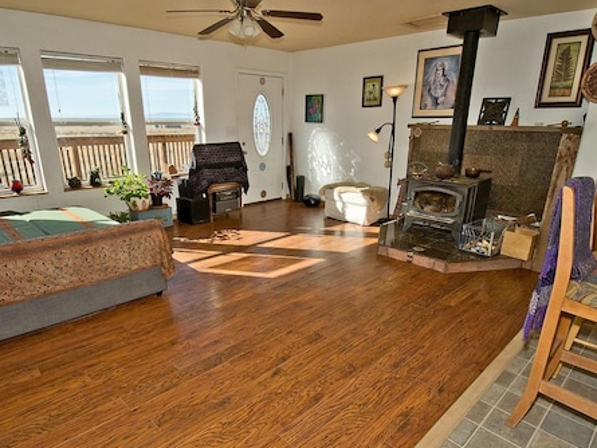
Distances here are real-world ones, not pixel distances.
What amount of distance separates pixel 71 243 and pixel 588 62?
494 centimetres

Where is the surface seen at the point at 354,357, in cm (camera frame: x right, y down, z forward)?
(34, 83, 230)

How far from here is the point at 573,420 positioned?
71.8 inches

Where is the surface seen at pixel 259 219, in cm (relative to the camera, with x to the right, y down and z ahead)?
(-59, -6, 559)

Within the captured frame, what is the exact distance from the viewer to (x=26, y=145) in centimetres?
425

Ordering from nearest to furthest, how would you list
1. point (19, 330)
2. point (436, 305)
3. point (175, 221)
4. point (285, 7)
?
point (19, 330), point (436, 305), point (285, 7), point (175, 221)

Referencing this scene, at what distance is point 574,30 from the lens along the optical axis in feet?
13.3

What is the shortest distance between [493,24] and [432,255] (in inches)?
94.5

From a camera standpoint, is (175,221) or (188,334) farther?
(175,221)

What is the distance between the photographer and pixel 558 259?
5.19 ft

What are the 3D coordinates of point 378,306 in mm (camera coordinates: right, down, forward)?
(622, 654, 2964)

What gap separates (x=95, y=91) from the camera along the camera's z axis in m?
4.69

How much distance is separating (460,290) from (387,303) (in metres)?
0.73

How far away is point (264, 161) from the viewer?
666 cm

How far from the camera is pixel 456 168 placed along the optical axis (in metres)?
4.22

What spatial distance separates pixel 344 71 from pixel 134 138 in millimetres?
3267

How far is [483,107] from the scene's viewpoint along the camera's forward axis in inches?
183

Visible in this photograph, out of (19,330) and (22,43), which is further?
(22,43)

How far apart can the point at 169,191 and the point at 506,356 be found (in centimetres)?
436

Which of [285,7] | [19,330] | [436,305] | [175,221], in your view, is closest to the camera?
[19,330]

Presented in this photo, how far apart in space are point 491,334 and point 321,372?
1.25 m

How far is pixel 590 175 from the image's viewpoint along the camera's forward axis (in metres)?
3.59
